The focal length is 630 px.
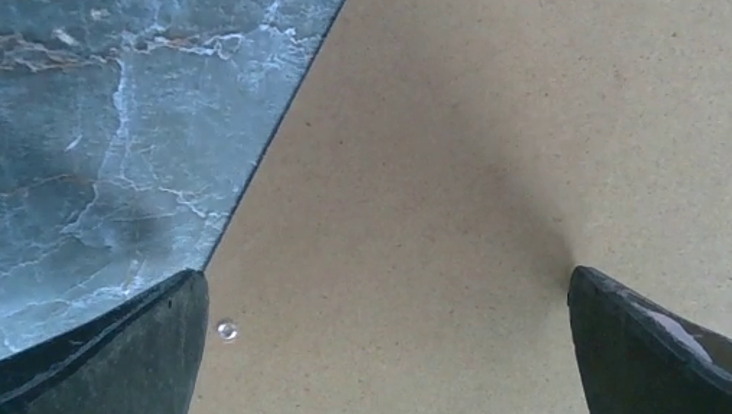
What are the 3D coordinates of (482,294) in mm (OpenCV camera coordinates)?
(30, 23, 161)

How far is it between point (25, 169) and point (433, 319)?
101 mm

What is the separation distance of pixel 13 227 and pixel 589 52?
0.128 meters

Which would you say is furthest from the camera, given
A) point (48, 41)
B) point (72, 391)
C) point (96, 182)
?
point (96, 182)

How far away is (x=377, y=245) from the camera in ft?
0.539

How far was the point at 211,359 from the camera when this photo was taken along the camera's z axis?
17.7 centimetres

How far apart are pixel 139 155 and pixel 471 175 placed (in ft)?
0.252

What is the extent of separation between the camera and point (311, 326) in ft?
0.569

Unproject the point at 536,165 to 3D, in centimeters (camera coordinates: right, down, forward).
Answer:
(4.2, -1.0, 15.0)

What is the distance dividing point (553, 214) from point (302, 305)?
0.071 metres

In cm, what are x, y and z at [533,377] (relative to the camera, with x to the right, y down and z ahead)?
(4.4, 4.5, 16.3)

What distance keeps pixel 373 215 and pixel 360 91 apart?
1.26 inches

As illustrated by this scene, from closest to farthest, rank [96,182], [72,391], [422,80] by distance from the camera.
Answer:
[72,391]
[96,182]
[422,80]

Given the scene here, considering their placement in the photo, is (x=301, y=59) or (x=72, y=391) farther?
(x=301, y=59)

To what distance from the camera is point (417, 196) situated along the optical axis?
0.159 metres

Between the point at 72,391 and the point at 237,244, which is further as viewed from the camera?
the point at 237,244

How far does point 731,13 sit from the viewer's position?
13.5 centimetres

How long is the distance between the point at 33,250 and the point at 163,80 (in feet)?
0.141

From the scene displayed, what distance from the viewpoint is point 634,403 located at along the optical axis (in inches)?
4.16

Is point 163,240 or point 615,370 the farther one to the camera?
point 163,240

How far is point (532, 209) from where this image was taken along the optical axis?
15.3 cm

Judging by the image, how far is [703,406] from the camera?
0.082 m

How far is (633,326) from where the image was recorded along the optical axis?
106mm
